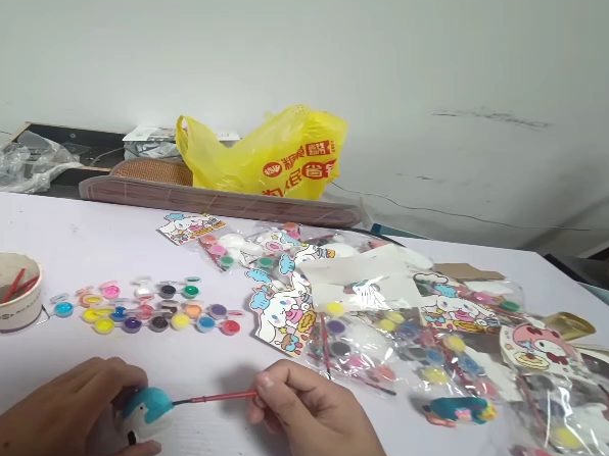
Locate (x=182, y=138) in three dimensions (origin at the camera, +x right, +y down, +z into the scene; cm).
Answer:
(-23.0, -23.9, 60.8)

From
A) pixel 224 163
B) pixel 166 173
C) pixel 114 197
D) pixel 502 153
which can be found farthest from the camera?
pixel 502 153

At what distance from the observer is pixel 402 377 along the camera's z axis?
1.208 feet

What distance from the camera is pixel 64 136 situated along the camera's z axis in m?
0.72

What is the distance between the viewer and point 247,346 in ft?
1.03

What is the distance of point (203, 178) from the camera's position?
56.8 cm

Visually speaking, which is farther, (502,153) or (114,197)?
(502,153)

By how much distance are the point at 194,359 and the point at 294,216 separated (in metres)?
0.32

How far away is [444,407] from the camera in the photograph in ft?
1.07

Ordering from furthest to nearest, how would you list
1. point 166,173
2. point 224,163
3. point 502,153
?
1. point 502,153
2. point 166,173
3. point 224,163

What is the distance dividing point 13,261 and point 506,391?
1.582 feet

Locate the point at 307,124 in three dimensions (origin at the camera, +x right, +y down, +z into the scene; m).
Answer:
(0.002, -0.239, 0.619)

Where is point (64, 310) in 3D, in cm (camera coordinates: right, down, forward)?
(-21.9, 10.7, 25.0)

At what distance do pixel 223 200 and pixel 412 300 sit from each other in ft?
0.88

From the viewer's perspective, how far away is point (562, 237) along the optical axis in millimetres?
1824

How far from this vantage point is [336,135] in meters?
0.64

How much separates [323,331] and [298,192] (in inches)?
16.81

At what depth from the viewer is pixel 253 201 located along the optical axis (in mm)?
462

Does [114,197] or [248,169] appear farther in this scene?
[248,169]

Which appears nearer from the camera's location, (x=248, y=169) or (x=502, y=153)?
(x=248, y=169)

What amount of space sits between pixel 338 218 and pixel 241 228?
6.30 inches

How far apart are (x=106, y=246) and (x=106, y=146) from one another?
606 mm

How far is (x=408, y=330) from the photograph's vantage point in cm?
41.2
